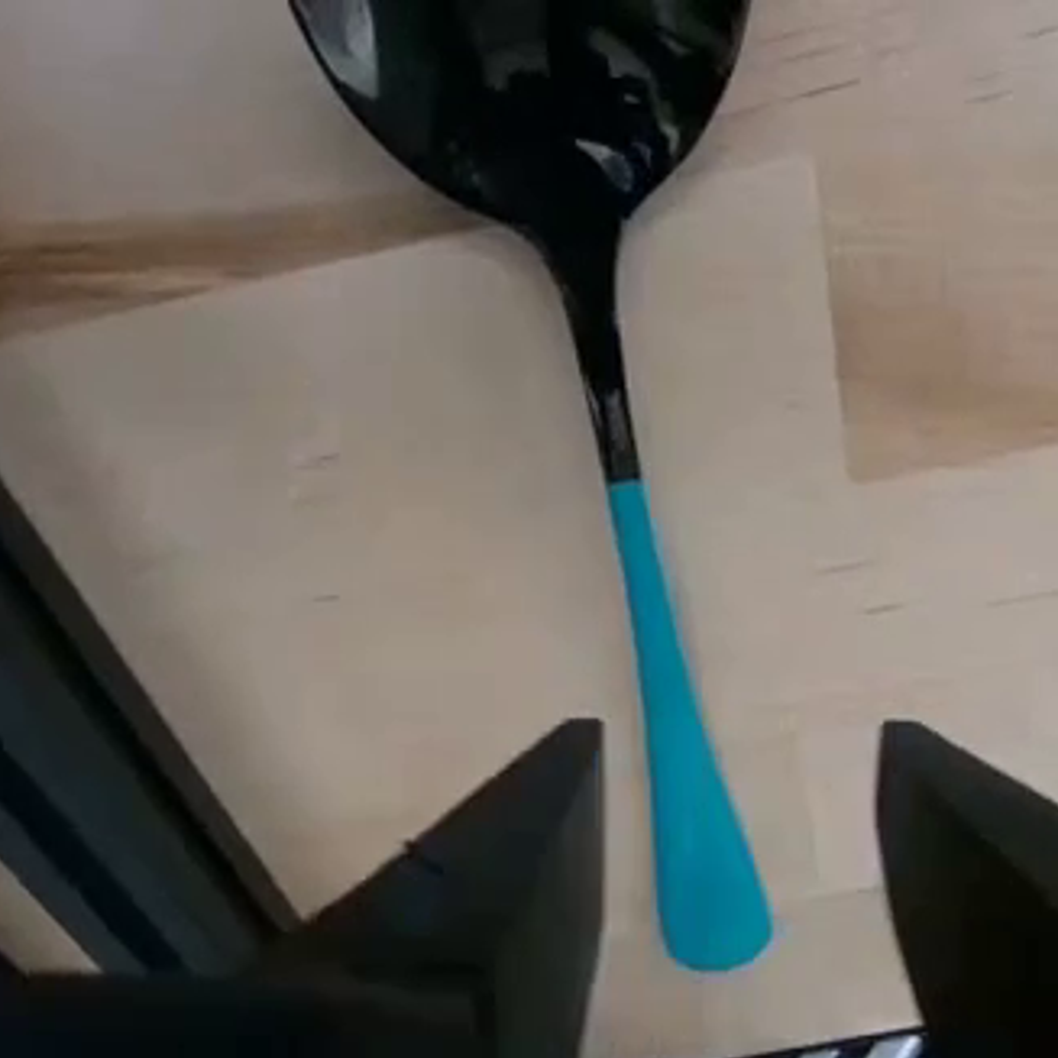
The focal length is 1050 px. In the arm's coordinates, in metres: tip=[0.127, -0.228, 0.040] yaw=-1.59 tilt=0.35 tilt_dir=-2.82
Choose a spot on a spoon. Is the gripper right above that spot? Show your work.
Spoon: at (645, 616)
Going straight down, the gripper lands at: (680, 486)
Offset right in the picture ≈ -0.006 m
Offset up in the picture ≈ -0.021 m
Picture right, in the arm's axes = (cos(yaw), sin(yaw)) = (cos(-1.59), sin(-1.59)) = (-0.019, -1.000)
Picture up, in the arm's axes = (-sin(yaw), cos(yaw)) = (1.000, -0.019)
Move = offset right × picture right + offset up × picture up = -0.006 × (-0.019, -1.000) + (-0.021) × (1.000, -0.019) = (-0.021, 0.006) m
Goal = tip + move = (0.127, -0.228) + (-0.021, 0.006) = (0.106, -0.222) m
Length of the move = √((-0.021)² + 0.006²) = 0.022 m
Lined up (within 0.02 m)? 0.022 ≥ 0.02, so no
